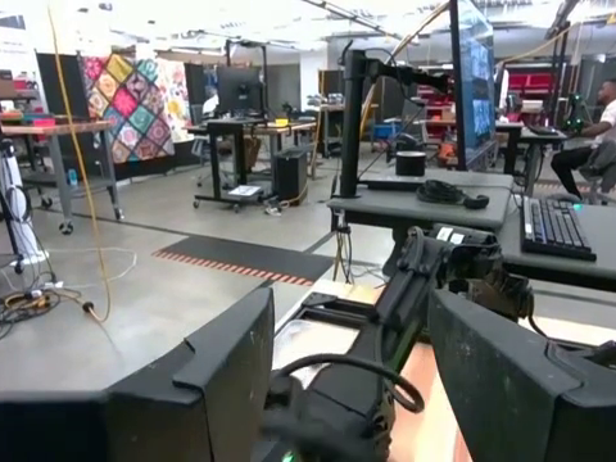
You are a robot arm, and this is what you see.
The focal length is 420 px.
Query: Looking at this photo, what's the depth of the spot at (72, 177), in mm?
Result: 4386
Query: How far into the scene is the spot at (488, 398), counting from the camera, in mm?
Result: 76
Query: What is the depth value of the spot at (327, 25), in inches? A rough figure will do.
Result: 229
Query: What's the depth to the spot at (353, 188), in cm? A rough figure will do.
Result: 118
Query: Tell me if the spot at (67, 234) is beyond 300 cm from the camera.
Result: yes
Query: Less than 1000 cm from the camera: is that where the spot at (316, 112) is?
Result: yes
